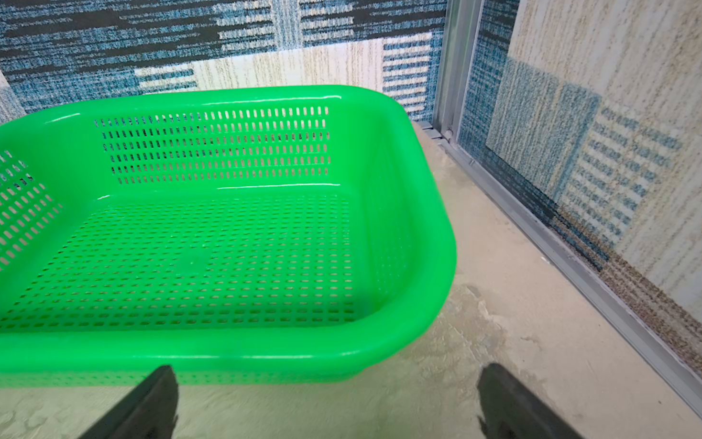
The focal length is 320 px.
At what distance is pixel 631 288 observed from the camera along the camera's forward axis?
0.275 m

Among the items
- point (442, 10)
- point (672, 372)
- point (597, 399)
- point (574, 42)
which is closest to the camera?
point (597, 399)

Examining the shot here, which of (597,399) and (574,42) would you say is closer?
(597,399)

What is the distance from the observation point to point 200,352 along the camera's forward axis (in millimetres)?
122

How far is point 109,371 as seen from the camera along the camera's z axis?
0.125 meters

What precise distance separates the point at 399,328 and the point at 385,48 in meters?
0.408

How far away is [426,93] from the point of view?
494 millimetres

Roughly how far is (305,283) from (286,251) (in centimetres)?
4.1

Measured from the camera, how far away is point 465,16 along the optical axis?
1.335ft

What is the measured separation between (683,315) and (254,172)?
0.373 meters

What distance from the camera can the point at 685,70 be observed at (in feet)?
0.700

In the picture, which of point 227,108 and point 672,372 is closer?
point 672,372

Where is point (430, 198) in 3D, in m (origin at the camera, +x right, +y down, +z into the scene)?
(0.046, -0.012, 0.196)

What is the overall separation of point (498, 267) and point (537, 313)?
0.149ft

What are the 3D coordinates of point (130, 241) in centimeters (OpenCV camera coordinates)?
(-21.5, 2.0, 30.0)

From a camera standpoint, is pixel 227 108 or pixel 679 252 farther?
pixel 227 108

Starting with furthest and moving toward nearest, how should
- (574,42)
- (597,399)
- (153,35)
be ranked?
1. (153,35)
2. (574,42)
3. (597,399)

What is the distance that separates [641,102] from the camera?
241mm

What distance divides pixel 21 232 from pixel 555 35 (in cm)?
51.1

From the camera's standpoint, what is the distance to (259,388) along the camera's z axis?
210 millimetres

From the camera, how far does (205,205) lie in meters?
0.345

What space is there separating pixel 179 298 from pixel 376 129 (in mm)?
218

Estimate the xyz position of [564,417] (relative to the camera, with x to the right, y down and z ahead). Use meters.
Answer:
(0.125, 0.108, 0.205)
